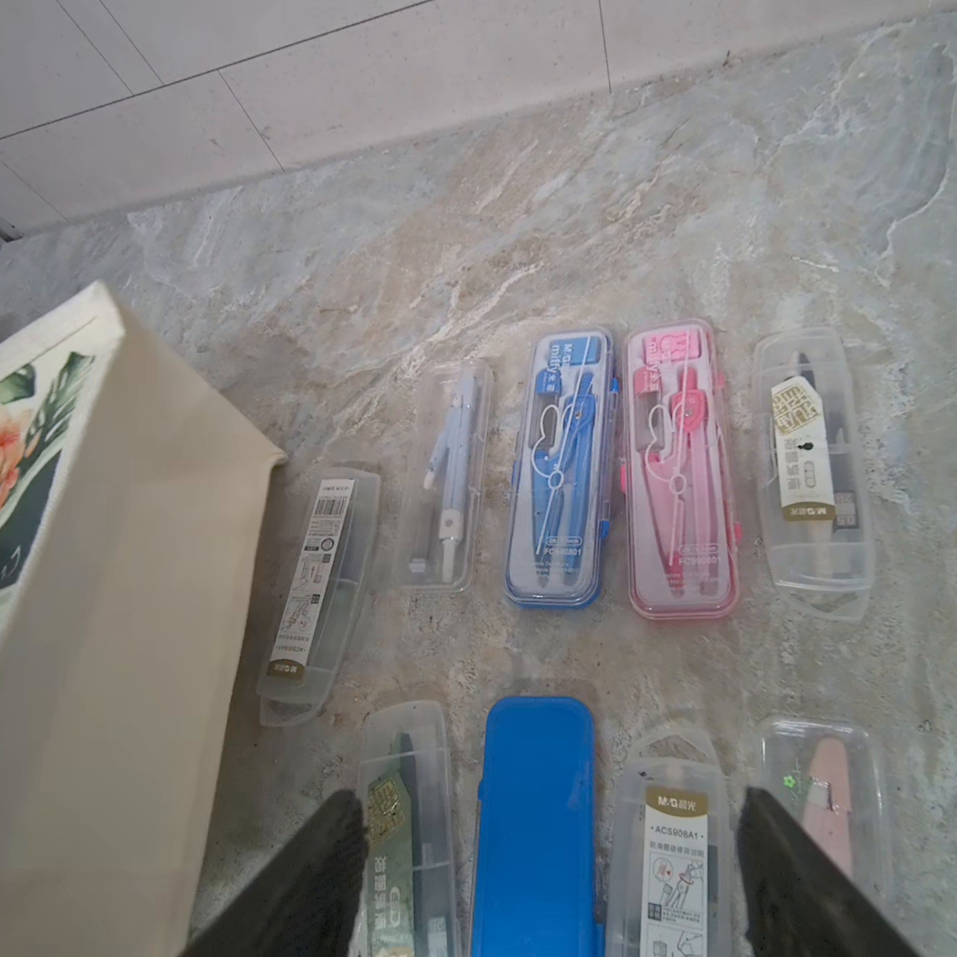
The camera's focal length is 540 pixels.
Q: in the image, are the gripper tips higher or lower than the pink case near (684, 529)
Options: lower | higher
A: lower
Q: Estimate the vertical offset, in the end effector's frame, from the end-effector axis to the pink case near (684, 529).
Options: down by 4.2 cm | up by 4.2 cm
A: down by 4.2 cm
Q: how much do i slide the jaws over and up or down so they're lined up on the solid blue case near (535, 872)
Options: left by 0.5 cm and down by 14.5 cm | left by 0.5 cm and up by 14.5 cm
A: left by 0.5 cm and down by 14.5 cm
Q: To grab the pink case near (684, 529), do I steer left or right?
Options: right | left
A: right
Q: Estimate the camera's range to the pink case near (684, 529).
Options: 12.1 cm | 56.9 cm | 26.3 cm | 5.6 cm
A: 26.3 cm
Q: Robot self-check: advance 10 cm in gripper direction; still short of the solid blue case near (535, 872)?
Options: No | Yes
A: No
